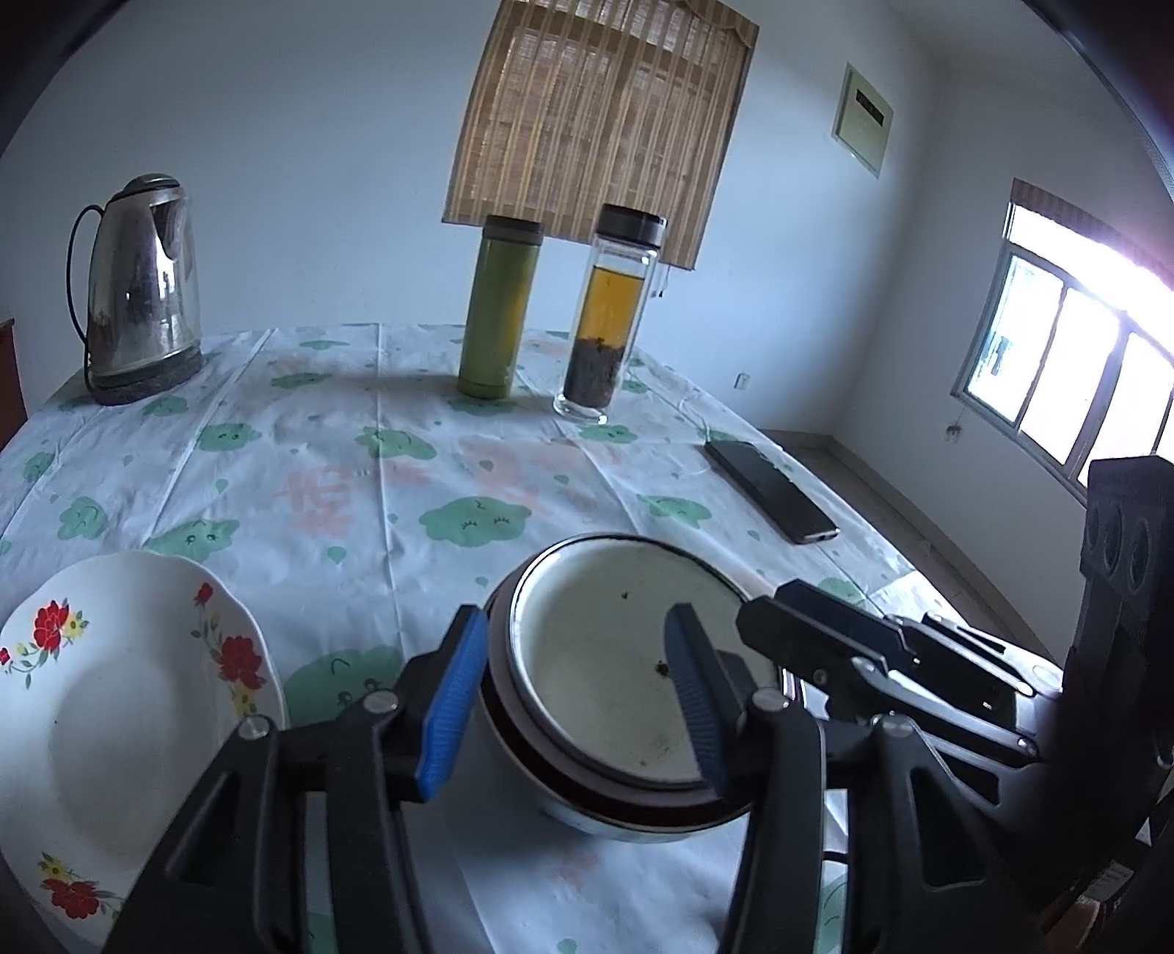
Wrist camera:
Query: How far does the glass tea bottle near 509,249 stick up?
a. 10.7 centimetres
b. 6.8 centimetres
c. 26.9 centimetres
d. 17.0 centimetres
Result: d
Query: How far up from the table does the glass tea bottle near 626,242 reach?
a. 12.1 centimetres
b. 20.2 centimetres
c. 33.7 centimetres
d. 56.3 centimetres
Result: b
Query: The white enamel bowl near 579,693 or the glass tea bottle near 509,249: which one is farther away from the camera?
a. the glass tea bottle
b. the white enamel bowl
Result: a
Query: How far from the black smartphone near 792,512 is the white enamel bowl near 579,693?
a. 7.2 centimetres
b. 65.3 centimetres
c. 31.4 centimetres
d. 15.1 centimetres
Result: c
